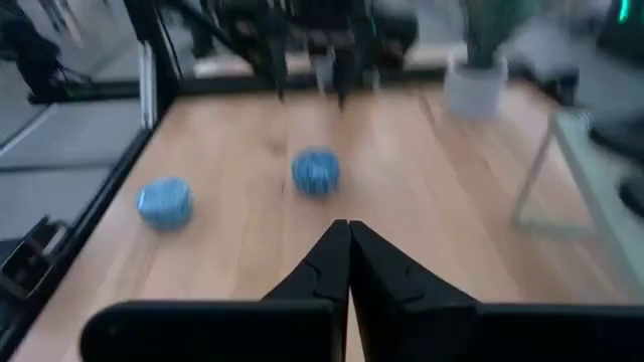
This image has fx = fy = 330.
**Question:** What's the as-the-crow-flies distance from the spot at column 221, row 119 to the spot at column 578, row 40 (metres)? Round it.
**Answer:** Looks like 3.68 metres.

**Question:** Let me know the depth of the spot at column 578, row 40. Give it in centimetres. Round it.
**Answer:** Estimated at 298 centimetres.

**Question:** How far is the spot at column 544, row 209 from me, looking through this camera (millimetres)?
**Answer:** About 392 millimetres from the camera.

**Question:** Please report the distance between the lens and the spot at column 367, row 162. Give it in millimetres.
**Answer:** Roughly 477 millimetres.

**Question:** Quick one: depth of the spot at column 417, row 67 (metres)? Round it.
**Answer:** Approximately 0.68 metres.

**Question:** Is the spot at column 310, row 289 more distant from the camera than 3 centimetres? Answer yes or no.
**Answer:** Yes.

